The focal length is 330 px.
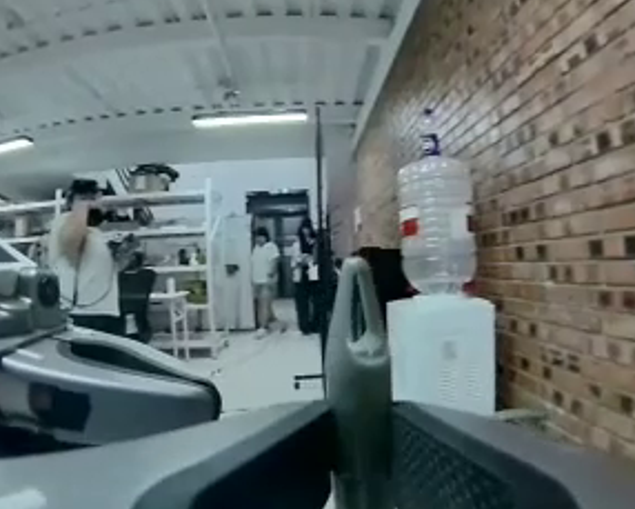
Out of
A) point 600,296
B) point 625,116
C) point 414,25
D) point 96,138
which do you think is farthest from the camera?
point 96,138

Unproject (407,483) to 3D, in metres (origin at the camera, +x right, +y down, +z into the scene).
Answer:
(0.028, 0.076, 0.096)

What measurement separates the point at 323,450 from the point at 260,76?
11.762 ft

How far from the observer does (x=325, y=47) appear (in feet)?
8.779

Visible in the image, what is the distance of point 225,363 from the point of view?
3.310 meters

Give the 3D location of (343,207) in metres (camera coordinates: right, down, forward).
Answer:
(0.315, -0.588, 4.174)

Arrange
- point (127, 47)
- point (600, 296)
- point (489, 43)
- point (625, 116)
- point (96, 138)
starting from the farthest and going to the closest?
point (96, 138) → point (127, 47) → point (489, 43) → point (600, 296) → point (625, 116)

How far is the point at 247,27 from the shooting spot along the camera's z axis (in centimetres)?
224.8

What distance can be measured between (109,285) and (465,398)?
6.523ft

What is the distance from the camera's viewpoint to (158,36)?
2.214 meters

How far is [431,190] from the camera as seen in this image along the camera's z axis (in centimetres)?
97.8

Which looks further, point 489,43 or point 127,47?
point 127,47

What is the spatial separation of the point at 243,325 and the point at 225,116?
284.6 centimetres

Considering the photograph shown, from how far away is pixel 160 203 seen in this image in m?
3.772

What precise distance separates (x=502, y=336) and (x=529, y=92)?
80.9cm

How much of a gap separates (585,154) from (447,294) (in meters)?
0.565

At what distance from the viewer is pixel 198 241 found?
12.468 feet

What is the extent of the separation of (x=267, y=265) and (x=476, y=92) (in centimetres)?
377.8

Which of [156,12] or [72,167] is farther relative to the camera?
[72,167]

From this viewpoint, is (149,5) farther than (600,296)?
Yes

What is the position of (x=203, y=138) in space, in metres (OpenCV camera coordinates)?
(-1.440, -1.415, 3.990)

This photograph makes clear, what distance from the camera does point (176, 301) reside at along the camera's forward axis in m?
3.406

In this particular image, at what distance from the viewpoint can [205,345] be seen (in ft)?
11.982
